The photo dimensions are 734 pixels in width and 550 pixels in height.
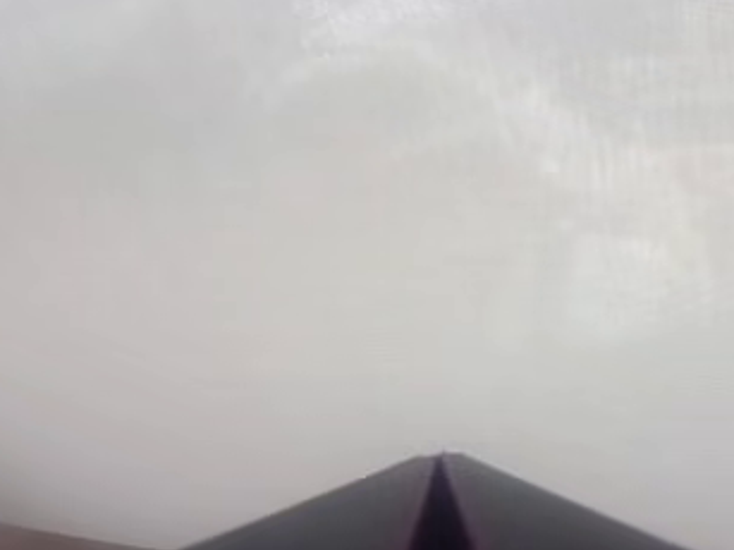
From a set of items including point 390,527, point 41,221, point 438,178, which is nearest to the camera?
point 390,527

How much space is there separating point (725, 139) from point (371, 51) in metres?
0.160

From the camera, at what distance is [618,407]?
0.429 meters

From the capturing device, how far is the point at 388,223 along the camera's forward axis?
15.90 inches

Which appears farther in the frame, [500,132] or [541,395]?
[541,395]

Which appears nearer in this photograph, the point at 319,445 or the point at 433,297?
the point at 433,297

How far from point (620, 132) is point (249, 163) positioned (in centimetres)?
18.3

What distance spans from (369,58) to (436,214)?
81 millimetres

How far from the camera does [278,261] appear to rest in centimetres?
44.1

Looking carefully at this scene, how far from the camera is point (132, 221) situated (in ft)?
1.499

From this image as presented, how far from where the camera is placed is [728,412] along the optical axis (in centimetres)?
40.6

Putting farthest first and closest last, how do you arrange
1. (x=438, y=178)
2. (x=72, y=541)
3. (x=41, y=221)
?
1. (x=41, y=221)
2. (x=438, y=178)
3. (x=72, y=541)

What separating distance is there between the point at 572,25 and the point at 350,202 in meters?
0.141

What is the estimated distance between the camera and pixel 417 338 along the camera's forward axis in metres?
0.444

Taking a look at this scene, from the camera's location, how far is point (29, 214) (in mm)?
483

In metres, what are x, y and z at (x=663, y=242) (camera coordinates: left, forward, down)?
(-0.135, 0.359, -0.015)

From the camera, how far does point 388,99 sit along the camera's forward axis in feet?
1.207

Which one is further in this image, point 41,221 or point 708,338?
point 41,221

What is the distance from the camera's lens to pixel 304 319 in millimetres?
460

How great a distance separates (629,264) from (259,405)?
26.0 cm

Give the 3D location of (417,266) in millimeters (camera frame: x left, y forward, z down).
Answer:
(-25, 413, -4)

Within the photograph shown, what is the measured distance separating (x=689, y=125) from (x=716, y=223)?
0.159 feet

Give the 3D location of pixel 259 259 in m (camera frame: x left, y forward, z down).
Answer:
(0.058, 0.443, -0.008)
